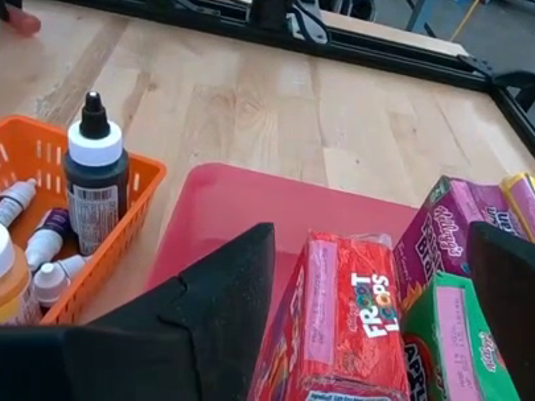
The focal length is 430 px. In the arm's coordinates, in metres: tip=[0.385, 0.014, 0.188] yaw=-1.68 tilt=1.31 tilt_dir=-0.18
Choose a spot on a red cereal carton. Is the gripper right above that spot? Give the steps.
Red cereal carton: pixel (330, 356)
Where the gripper would land: (309, 372)
Offset right in the image ≈ 0.007 m
Offset up in the image ≈ 0.006 m
Image right, in the arm's axes = (cos(yaw), sin(yaw)) = (cos(-1.68), sin(-1.68)) = (-0.109, -0.994)
Image up, in the arm's axes = (-sin(yaw), cos(yaw)) = (0.994, -0.109)
Move = offset right · image right + offset up · image up = 0.007 · (-0.109, -0.994) + 0.006 · (0.994, -0.109) = (0.005, -0.008) m
Goal = tip + move = (0.385, 0.014) + (0.005, -0.008) = (0.390, 0.006) m
Length of the move = √(0.005² + (-0.008)²) = 0.009 m
Lined up (within 0.02 m)? 0.009 < 0.02, so yes
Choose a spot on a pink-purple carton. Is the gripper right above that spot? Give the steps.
Pink-purple carton: pixel (463, 202)
Where the gripper would land: (309, 372)
Offset right in the image ≈ 0.084 m
Offset up in the image ≈ 0.106 m
Image right, in the arm's axes = (cos(yaw), sin(yaw)) = (cos(-1.68), sin(-1.68)) = (-0.109, -0.994)
Image up, in the arm's axes = (-sin(yaw), cos(yaw)) = (0.994, -0.109)
Move = offset right · image right + offset up · image up = 0.084 · (-0.109, -0.994) + 0.106 · (0.994, -0.109) = (0.096, -0.095) m
Goal = tip + move = (0.385, 0.014) + (0.096, -0.095) = (0.481, -0.081) m
Length of the move = √(0.096² + (-0.095)²) = 0.135 m
Lined up (within 0.02 m)? 0.135 ≥ 0.02, so no
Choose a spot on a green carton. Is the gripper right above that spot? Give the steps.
Green carton: pixel (453, 360)
Where the gripper would land: (309, 372)
Offset right in the image ≈ 0.058 m
Offset up in the image ≈ 0.013 m
Image right, in the arm's axes = (cos(yaw), sin(yaw)) = (cos(-1.68), sin(-1.68)) = (-0.109, -0.994)
Image up, in the arm's axes = (-sin(yaw), cos(yaw)) = (0.994, -0.109)
Move = offset right · image right + offset up · image up = 0.058 · (-0.109, -0.994) + 0.013 · (0.994, -0.109) = (0.007, -0.059) m
Goal = tip + move = (0.385, 0.014) + (0.007, -0.059) = (0.392, -0.045) m
Length of the move = √(0.007² + (-0.059)²) = 0.059 m
Lined up (within 0.02 m)? 0.059 ≥ 0.02, so no
